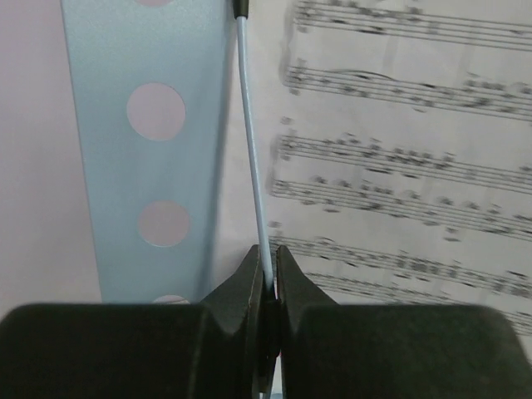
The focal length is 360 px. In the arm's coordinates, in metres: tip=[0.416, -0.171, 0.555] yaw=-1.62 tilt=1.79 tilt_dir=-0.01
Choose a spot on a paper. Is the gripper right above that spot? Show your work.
Paper: pixel (442, 105)
Going straight down, the gripper lands at: (271, 248)
Offset right in the image: about 0.047 m
Offset up in the image: about 0.007 m
Image right, in the arm's axes = (cos(yaw), sin(yaw)) = (cos(-1.62), sin(-1.62)) = (-0.049, -0.999)
Image up, in the arm's axes = (-sin(yaw), cos(yaw)) = (0.999, -0.049)
Move = offset right * image right + offset up * image up = 0.047 * (-0.049, -0.999) + 0.007 * (0.999, -0.049) = (0.005, -0.047) m
New position = tip + move = (0.416, -0.171) + (0.005, -0.047) = (0.421, -0.218) m
Distance to move = sqrt(0.005^2 + (-0.047)^2) = 0.047 m
Lined up (within 0.02 m)? 0.047 >= 0.02, so no
